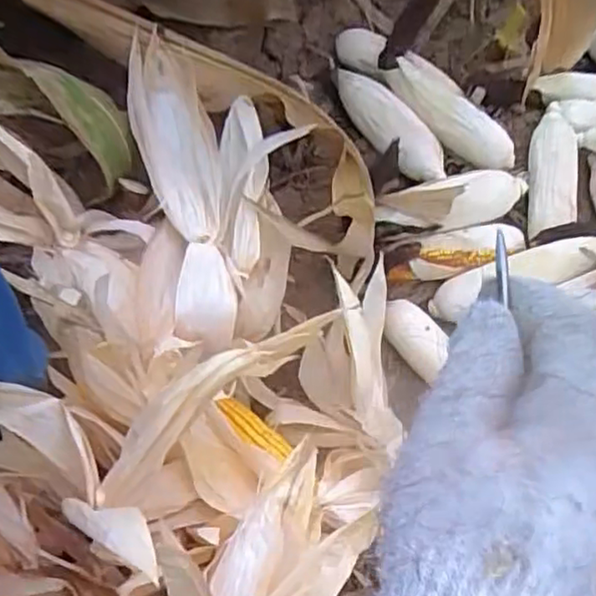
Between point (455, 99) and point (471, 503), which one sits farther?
point (455, 99)

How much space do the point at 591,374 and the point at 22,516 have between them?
55.9 cm

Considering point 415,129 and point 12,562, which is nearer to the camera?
point 12,562

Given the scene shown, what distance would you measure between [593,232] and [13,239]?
641 millimetres

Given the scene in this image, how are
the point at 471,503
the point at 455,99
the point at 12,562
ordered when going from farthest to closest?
the point at 455,99 > the point at 12,562 > the point at 471,503

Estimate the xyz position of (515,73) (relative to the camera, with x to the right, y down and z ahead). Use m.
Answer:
(0.294, -0.290, 0.894)

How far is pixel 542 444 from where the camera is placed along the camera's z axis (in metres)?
0.191

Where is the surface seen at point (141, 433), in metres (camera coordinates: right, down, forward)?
(-0.127, 0.114, 0.526)

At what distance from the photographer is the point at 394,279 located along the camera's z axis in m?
0.790

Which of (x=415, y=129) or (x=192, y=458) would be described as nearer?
(x=192, y=458)

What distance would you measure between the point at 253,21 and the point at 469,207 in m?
0.381

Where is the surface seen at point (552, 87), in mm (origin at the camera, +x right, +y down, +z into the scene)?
(361, -286, 932)

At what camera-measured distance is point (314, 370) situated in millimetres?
756

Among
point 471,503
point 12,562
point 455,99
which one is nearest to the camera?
point 471,503

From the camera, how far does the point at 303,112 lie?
0.786 meters

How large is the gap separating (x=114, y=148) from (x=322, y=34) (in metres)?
0.385

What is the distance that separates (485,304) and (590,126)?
0.714 m

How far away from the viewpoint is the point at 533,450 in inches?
7.47

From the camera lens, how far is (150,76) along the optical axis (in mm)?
768

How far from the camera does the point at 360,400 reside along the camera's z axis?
2.320 ft

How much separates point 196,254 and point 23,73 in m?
0.219

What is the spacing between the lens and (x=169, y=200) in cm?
72.5

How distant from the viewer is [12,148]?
64.8 centimetres
